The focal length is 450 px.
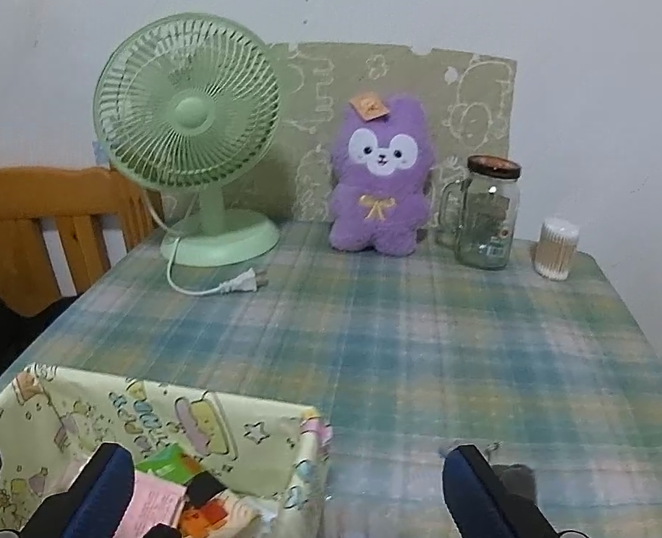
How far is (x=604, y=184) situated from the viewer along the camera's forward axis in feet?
2.011

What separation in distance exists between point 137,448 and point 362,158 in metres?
0.455

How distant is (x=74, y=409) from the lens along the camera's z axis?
9.66 inches

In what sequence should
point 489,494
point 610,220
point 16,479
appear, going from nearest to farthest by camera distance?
point 489,494
point 16,479
point 610,220

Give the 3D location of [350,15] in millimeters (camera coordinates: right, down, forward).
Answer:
(36, -366, 569)

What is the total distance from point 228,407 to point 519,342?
33.4cm

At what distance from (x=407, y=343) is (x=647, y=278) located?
0.552 m

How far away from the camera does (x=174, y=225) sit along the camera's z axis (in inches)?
26.01

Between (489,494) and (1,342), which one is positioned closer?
(489,494)

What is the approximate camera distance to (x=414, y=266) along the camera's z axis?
1.923 feet

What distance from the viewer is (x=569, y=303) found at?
51.5 centimetres

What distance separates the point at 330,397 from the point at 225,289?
21.0 centimetres

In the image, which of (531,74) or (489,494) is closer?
(489,494)

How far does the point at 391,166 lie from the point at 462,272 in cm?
16.6

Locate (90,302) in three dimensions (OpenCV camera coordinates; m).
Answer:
(-0.299, 0.035, 0.500)

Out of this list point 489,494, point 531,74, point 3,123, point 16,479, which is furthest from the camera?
point 3,123

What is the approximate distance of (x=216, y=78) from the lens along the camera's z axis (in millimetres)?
450

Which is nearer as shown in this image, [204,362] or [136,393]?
[136,393]

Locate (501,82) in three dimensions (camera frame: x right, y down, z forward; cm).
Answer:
(25.0, -27.8, 58.1)

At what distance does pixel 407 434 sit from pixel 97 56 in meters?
0.732

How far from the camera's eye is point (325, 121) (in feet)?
2.128

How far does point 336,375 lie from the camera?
0.391 m

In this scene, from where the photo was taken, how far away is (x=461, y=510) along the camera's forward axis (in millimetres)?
95
